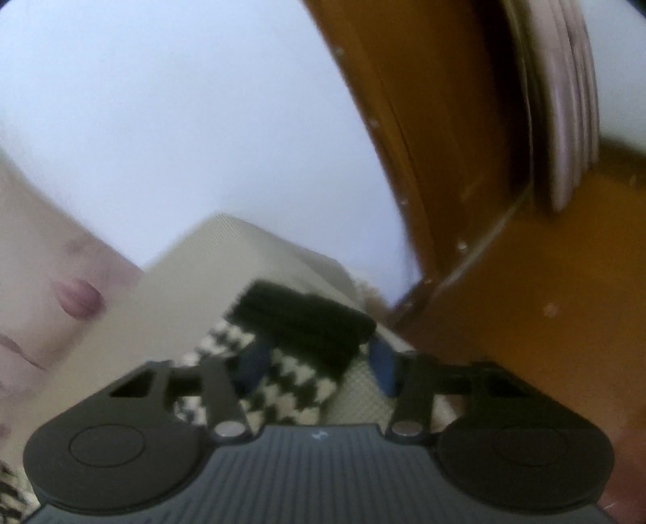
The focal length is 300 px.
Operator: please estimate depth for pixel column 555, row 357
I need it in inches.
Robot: Its depth is about 19.9 inches.
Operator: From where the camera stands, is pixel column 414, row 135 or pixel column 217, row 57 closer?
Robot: Pixel column 217, row 57 is the nearer one.
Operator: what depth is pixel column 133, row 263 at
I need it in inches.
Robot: 14.1 inches from the camera.
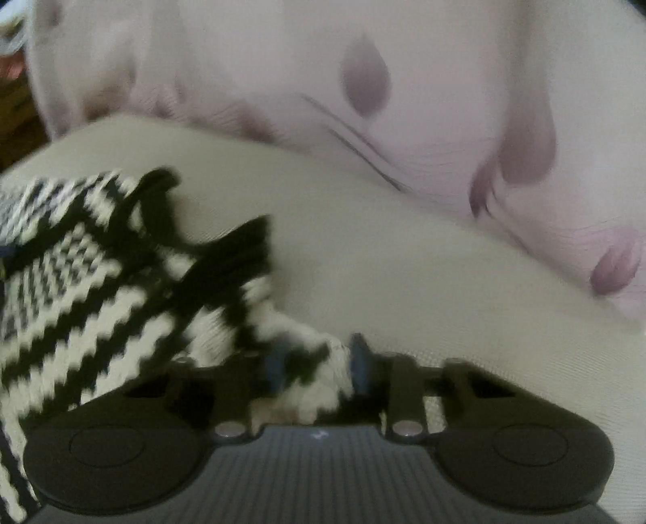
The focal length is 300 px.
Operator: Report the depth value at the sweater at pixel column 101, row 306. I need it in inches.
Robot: The camera is 6.0 inches from the sweater at pixel column 101, row 306.
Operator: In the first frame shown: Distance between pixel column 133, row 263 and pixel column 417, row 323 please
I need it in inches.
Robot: Close to 25.8 inches.
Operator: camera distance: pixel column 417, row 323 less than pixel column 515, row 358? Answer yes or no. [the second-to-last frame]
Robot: No
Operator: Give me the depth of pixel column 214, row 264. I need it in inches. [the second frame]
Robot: 6.6 inches.
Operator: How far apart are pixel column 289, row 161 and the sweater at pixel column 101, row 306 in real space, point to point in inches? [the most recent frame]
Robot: My estimate is 9.5 inches.
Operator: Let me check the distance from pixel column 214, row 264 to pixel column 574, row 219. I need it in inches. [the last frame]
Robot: ~11.2 inches
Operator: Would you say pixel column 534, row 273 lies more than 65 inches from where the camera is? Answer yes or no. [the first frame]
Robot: No
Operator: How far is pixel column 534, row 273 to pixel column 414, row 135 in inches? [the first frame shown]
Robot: It comes to 19.5 inches.
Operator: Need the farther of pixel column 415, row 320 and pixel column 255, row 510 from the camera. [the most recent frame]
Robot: Pixel column 415, row 320 is deeper.
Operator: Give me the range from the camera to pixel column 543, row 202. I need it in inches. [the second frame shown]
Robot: The camera is 8.0 inches from pixel column 543, row 202.
